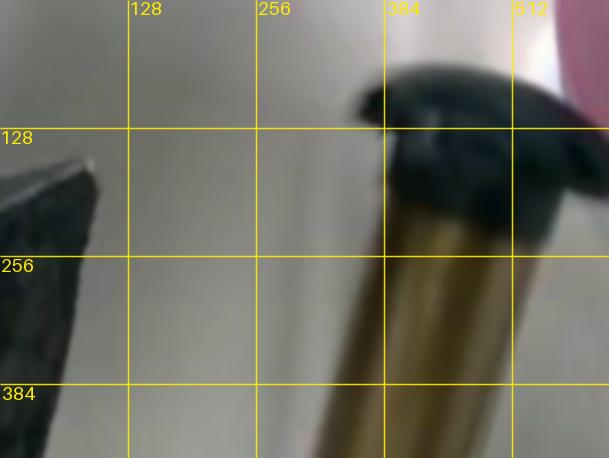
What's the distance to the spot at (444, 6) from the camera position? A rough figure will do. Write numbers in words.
Twenty-eight centimetres.
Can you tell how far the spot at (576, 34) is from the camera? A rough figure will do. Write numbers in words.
Twenty-two centimetres.
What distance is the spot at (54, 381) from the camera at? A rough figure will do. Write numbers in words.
Nine centimetres.
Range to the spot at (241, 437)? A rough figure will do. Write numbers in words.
Twenty-two centimetres.
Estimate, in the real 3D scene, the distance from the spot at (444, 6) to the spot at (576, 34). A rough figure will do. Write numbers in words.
Seven centimetres.
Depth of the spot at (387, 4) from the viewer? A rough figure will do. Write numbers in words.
Twenty-eight centimetres.
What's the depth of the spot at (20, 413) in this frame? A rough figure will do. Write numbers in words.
Eight centimetres.
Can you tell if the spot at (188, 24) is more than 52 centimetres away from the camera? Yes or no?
No.
